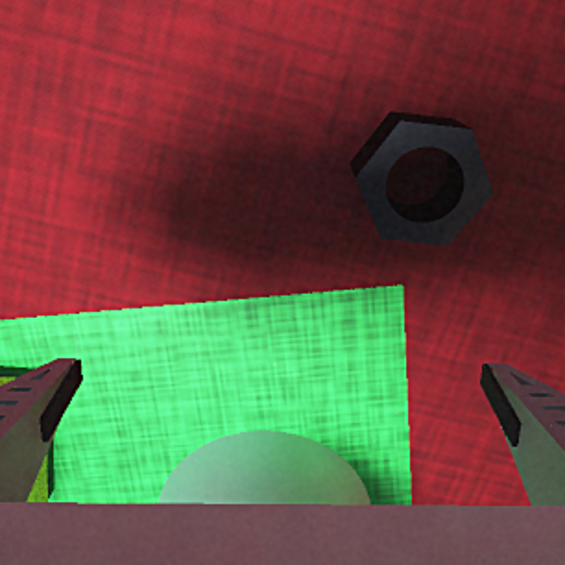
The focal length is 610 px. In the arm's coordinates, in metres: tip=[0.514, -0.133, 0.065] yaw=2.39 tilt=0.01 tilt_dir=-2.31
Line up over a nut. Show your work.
Nut: at (447, 202)
Going straight down, the gripper lands at: (284, 241)
Offset right in the picture: about 0.054 m
Offset up in the picture: about 0.019 m
Picture right, in the arm's axes = (cos(yaw), sin(yaw)) = (cos(2.39), sin(2.39)) = (-0.731, 0.683)
Picture up, in the arm's axes = (-sin(yaw), cos(yaw)) = (-0.683, -0.731)
Move = offset right * picture right + offset up * picture up = 0.054 * (-0.731, 0.683) + 0.019 * (-0.683, -0.731) = (-0.052, 0.023) m
New position = tip + move = (0.514, -0.133) + (-0.052, 0.023) = (0.462, -0.110) m
Length of the move = sqrt((-0.052)^2 + 0.023^2) = 0.057 m
Lined up before moving (within 0.02 m)? 0.057 >= 0.02, so no
